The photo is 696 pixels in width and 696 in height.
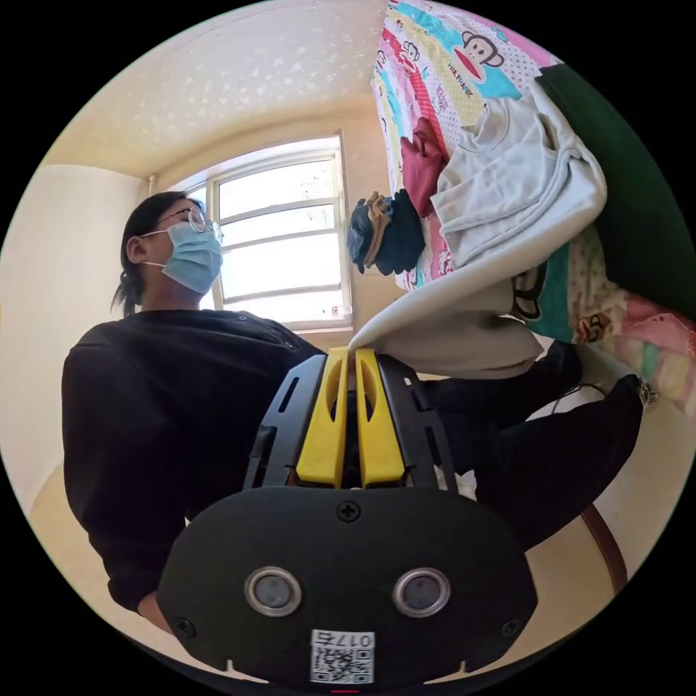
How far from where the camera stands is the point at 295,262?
1771 millimetres

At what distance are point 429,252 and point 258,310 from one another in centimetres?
179.0

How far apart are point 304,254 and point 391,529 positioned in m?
2.008

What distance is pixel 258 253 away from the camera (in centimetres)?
174.7

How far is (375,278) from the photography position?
158.2 cm

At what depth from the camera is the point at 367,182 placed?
1.279 meters

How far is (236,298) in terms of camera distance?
1912 millimetres

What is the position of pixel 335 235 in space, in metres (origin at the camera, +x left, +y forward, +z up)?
(0.097, 1.632, 1.088)

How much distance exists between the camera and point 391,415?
79 mm

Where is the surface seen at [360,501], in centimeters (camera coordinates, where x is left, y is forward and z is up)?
(-0.4, 4.6, -3.9)

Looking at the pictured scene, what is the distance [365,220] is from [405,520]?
2.783 ft

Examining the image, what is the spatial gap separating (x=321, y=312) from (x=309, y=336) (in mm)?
262

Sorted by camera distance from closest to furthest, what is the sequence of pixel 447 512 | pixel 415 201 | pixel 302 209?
1. pixel 447 512
2. pixel 415 201
3. pixel 302 209

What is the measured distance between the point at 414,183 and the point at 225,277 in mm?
2056

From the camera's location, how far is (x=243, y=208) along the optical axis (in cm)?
158.7

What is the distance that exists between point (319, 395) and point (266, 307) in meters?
2.097

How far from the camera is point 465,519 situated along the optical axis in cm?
3.9

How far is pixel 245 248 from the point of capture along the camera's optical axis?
173.2 cm

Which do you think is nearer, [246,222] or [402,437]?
[402,437]

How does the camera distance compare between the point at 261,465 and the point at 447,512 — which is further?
the point at 261,465

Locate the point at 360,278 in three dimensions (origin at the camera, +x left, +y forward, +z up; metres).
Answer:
(-0.122, 1.606, 0.649)

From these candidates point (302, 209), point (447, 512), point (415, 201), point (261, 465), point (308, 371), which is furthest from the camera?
point (302, 209)
